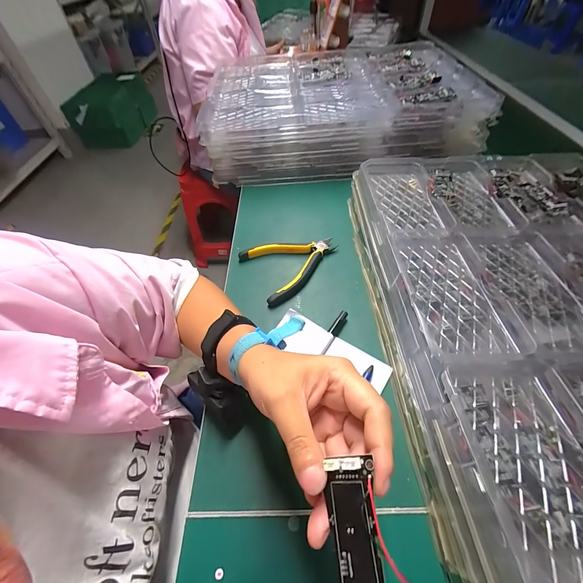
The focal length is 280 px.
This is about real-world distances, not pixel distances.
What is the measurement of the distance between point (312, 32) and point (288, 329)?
3.608ft

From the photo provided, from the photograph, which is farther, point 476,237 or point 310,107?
point 310,107

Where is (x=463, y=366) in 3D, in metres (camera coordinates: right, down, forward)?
(0.154, 0.067, 0.251)

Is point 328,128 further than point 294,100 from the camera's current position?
No

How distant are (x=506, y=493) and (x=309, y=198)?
0.560 meters

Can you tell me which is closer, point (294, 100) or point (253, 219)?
point (294, 100)

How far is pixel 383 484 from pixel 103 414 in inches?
7.60

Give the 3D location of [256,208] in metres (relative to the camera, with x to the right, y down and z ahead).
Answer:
(-0.083, -0.195, 0.657)

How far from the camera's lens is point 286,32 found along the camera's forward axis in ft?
4.626

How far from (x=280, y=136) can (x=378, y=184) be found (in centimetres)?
21.0

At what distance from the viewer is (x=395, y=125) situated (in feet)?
1.719

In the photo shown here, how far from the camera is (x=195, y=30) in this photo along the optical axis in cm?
75.0

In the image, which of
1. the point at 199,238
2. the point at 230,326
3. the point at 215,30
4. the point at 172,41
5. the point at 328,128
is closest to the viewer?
the point at 230,326

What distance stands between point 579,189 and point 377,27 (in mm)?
1382

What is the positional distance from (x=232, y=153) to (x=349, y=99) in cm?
26.7

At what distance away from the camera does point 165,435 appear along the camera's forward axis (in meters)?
0.277

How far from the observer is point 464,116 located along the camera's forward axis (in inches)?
20.48

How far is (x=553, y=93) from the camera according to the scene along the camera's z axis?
1302 millimetres

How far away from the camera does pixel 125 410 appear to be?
0.217 m

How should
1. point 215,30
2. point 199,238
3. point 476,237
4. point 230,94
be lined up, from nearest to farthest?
point 476,237 → point 230,94 → point 215,30 → point 199,238

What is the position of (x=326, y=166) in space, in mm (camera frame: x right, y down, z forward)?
(72, -252, 566)

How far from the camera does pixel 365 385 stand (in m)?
0.169

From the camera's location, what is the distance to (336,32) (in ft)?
2.639
